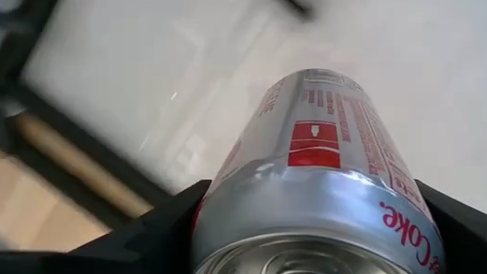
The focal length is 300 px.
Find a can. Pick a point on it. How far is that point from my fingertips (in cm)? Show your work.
Where the fingertips would meet: pixel (289, 196), depth ≈ 11.0 cm
Can: pixel (316, 234), depth ≈ 6.4 cm
Forward = object depth − fingertip depth = 6.4 − 11.0 = -4.6 cm
Right of the fingertips ≈ 0.2 cm
Down from the fingertips ≈ 0.0 cm
Straight-line distance = √(forward² + right² + down²) = √((-4.6)² + 0.2² + 0.0²) = 4.6 cm
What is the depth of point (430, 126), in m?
0.284
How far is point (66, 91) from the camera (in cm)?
31.1
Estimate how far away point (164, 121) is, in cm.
30.9
